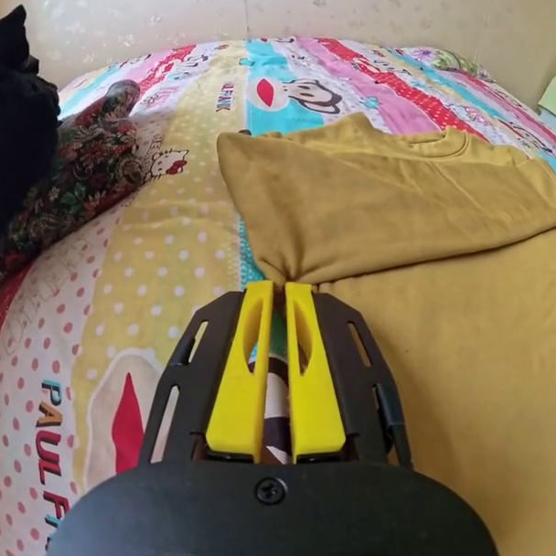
Which one is closer to the lens, pixel (106, 326) or pixel (398, 140), in this image?
Pixel (106, 326).
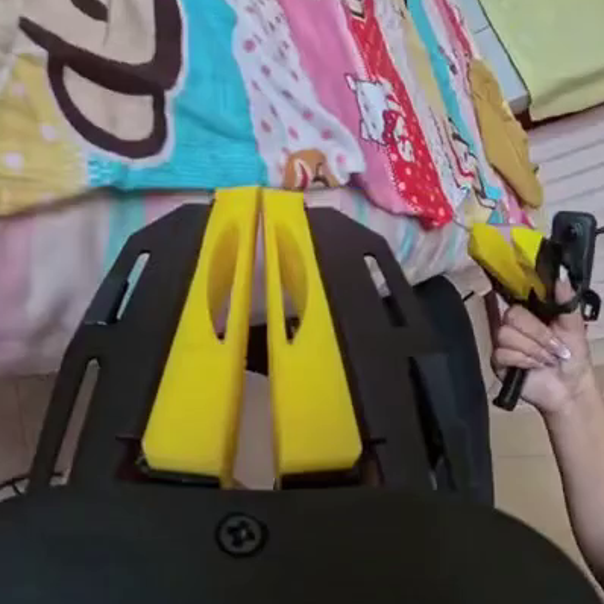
Which one is closer to the lens, pixel (40, 22) or pixel (261, 585), in this image?
Pixel (261, 585).
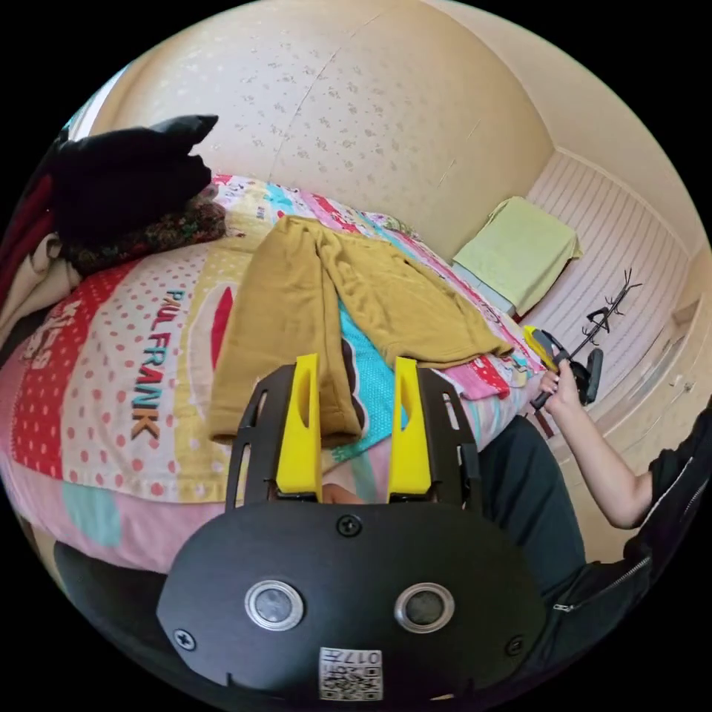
Which one is closer to the lens, pixel (177, 414) or pixel (386, 192), in this image?
Pixel (177, 414).
